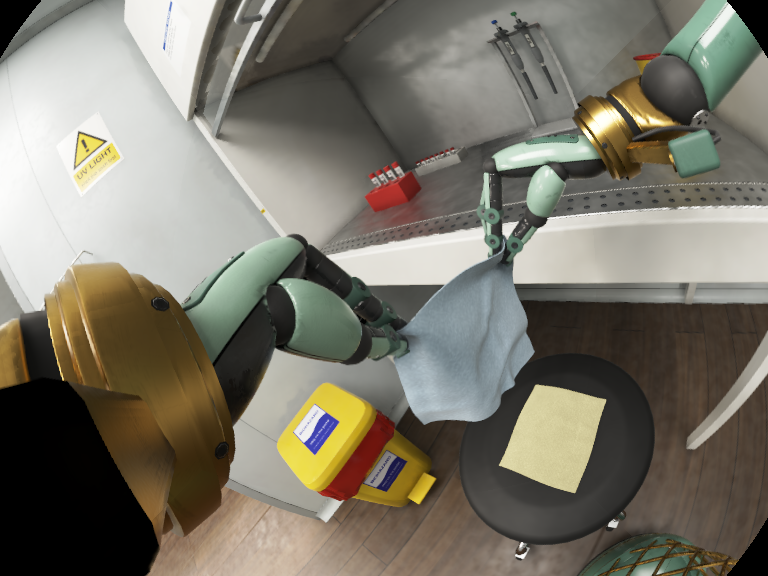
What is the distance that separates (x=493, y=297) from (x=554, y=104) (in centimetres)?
78.0

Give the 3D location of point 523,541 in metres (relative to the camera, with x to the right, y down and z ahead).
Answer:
(0.204, 0.371, 0.230)

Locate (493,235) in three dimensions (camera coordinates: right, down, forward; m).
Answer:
(0.087, -0.042, 0.200)

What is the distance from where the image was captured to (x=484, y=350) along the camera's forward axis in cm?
19.6

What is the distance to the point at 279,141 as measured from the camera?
0.715m

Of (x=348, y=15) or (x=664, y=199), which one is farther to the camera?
(x=348, y=15)

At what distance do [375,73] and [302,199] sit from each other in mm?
580

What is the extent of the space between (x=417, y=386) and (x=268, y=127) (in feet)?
2.796

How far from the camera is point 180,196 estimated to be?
24.20 inches

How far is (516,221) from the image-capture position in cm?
34.4

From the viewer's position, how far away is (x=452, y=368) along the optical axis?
0.552ft

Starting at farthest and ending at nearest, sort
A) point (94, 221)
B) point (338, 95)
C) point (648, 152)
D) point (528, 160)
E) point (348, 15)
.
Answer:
point (338, 95) > point (348, 15) > point (94, 221) > point (528, 160) > point (648, 152)

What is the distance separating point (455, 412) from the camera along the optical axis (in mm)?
203

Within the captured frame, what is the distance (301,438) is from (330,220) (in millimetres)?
685

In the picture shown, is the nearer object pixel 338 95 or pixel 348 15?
pixel 348 15

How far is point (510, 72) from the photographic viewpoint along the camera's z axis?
52.8 cm

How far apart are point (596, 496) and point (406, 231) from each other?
58.0 centimetres

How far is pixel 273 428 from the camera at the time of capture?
806 mm

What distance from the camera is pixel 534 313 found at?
116.7 centimetres

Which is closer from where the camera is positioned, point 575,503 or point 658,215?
point 658,215

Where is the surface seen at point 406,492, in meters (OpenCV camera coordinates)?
(0.082, 0.748, 0.787)

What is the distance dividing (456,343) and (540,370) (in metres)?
0.379

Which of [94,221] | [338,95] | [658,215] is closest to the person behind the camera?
[658,215]
